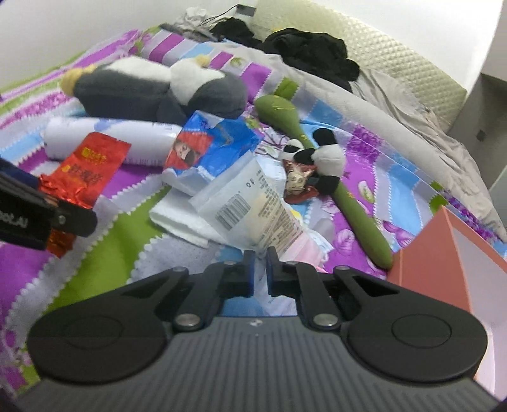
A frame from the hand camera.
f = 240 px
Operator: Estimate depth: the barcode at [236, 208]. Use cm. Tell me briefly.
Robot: The barcode at [236, 208] is at a depth of 15.2 cm.
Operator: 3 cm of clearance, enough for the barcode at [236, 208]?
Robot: Yes
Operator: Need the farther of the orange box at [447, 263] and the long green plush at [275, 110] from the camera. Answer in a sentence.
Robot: Out of the orange box at [447, 263] and the long green plush at [275, 110], the one further from the camera is the long green plush.
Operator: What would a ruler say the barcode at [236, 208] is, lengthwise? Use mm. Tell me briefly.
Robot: At its longest, the barcode at [236, 208] measures roughly 22 mm.
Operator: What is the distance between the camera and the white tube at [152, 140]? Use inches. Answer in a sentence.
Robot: Seen from the camera, the white tube at [152, 140] lies at a depth of 10.8 in.
